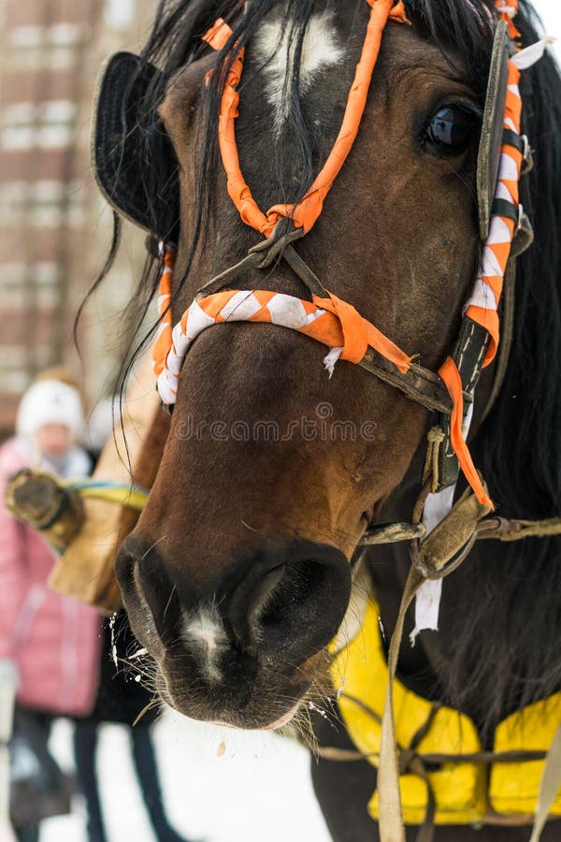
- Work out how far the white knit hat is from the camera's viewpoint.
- 14.1 feet
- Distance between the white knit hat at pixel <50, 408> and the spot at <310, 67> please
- 8.4 feet
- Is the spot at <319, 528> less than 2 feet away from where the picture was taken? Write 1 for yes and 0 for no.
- 0
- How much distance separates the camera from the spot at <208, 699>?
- 5.6 feet
